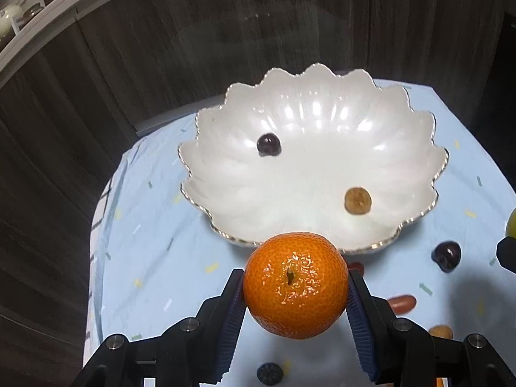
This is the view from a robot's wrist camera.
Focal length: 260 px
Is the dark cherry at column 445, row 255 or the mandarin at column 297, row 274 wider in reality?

mandarin

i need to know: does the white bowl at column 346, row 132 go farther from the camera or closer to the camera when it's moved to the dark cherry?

closer

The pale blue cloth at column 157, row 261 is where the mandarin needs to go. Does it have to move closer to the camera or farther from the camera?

farther

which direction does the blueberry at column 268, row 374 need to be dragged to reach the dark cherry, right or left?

right

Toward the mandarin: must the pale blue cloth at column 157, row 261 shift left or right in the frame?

right

